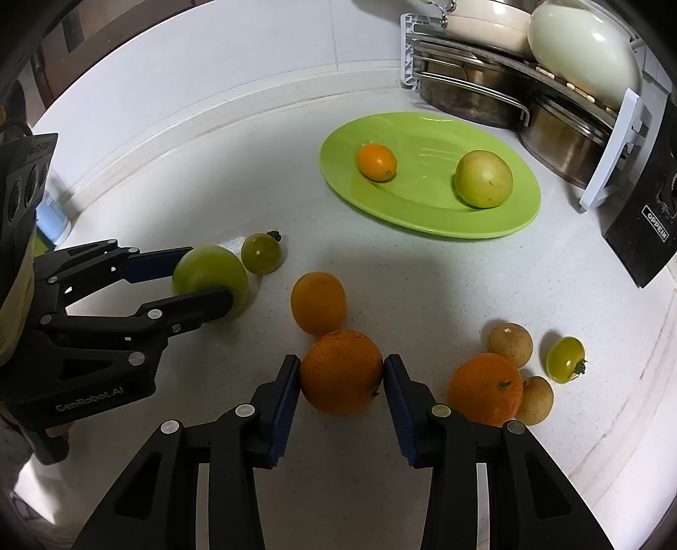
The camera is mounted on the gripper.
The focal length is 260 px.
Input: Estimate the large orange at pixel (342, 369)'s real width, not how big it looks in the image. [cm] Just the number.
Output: 3.4
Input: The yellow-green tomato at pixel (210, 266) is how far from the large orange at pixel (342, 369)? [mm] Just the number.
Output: 91
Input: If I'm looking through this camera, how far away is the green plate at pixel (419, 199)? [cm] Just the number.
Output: 20.1
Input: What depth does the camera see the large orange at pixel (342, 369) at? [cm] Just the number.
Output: 10.3
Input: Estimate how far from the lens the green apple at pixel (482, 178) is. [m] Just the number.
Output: 0.162
